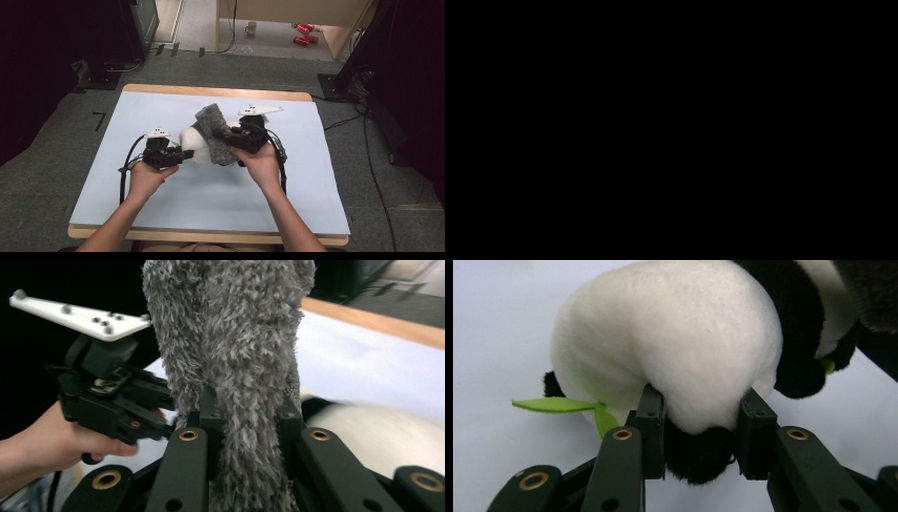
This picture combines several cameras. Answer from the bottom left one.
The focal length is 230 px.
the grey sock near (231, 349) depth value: 7.9 cm
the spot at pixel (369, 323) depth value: 39.7 cm
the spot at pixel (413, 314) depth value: 121.9 cm
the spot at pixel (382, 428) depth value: 26.6 cm
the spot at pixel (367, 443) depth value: 26.1 cm
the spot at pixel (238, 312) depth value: 7.8 cm
